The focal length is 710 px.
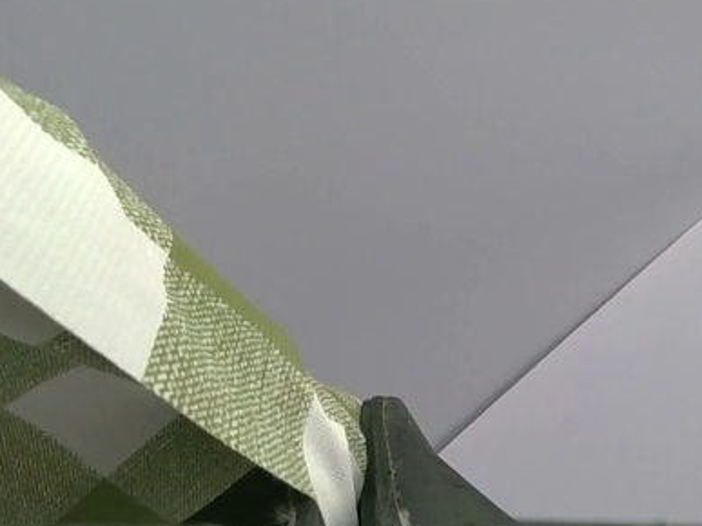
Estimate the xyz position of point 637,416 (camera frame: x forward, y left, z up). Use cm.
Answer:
(58.3, -24.1, -12.9)

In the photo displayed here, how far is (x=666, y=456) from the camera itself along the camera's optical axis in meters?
0.547

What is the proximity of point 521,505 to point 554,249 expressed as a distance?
228mm

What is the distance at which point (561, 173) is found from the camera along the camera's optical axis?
2.004 ft

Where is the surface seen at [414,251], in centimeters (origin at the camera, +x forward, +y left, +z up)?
(60.6, -5.4, 0.9)

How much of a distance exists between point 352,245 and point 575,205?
204 mm

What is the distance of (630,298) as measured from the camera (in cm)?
66.2

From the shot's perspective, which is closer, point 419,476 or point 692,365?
point 419,476

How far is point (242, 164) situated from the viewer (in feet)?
1.778

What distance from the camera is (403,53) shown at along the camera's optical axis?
0.537m

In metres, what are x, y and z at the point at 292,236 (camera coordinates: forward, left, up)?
(0.574, 0.046, 0.020)

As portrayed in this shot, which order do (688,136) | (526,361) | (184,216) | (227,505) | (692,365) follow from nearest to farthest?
(227,505), (184,216), (692,365), (688,136), (526,361)

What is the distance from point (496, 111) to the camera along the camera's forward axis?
22.62 inches

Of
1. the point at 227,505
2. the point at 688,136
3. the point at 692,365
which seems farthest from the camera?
the point at 688,136

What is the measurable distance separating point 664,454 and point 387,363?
244 millimetres

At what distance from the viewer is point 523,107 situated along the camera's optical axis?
0.579m

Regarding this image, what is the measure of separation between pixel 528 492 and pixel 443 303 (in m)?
0.180

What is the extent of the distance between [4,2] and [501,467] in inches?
20.62

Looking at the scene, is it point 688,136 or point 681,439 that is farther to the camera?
point 688,136

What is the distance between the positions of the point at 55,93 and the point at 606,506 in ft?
1.664

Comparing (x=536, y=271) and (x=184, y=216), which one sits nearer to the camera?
(x=184, y=216)

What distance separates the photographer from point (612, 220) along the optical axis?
64.2cm

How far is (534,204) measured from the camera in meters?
0.616
